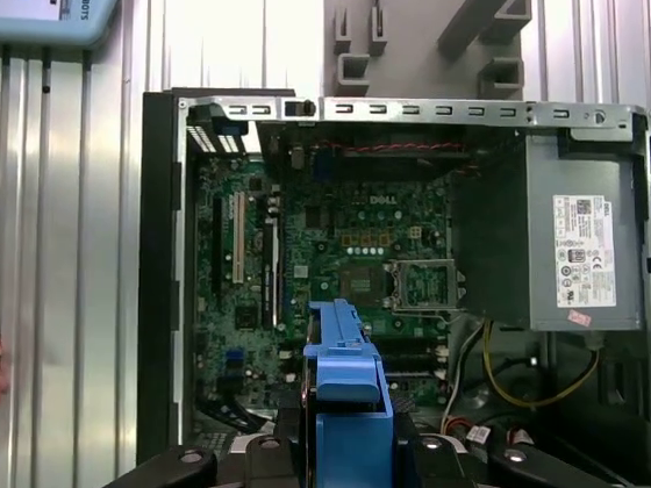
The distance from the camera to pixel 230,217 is 0.442 meters.
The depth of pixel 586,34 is 0.505 meters.
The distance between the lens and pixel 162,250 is 0.285 meters.
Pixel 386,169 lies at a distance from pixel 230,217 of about 0.162 meters.
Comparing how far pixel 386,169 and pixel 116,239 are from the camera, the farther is pixel 116,239.
